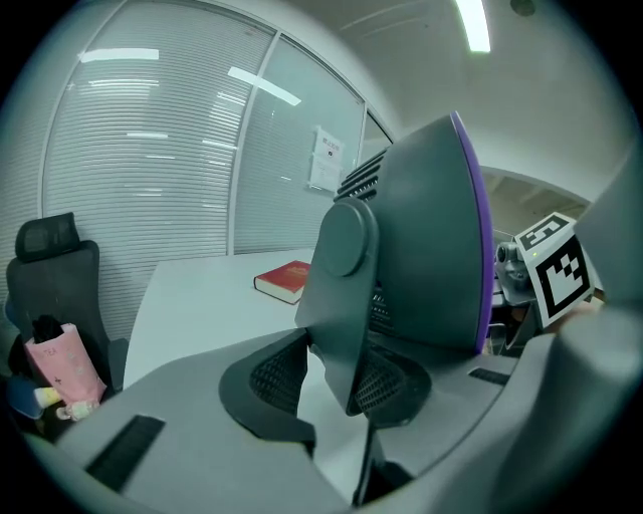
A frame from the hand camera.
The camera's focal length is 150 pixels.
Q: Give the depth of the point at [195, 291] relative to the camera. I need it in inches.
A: around 16.6 inches
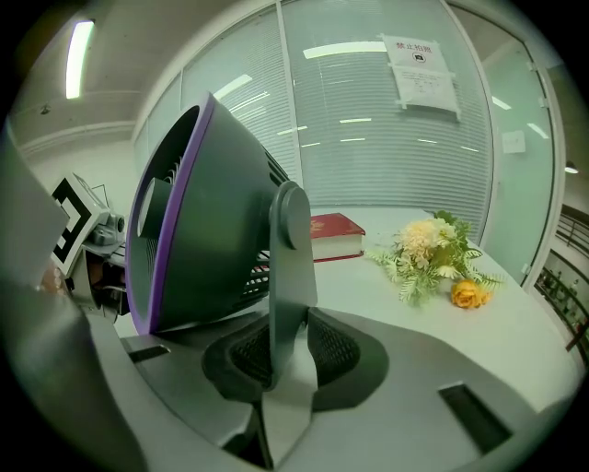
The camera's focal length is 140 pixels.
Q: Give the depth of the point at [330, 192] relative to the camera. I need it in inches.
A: around 27.5 inches
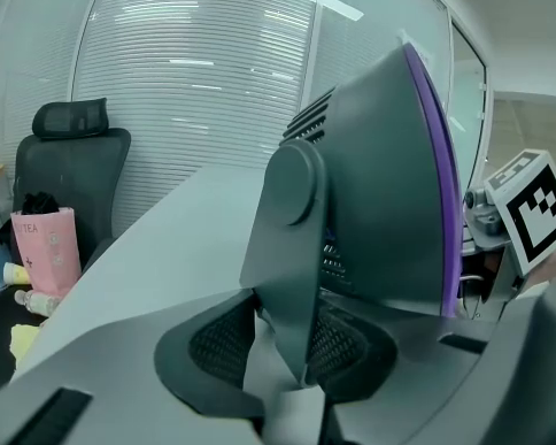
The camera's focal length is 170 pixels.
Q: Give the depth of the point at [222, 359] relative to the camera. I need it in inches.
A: around 3.0 inches
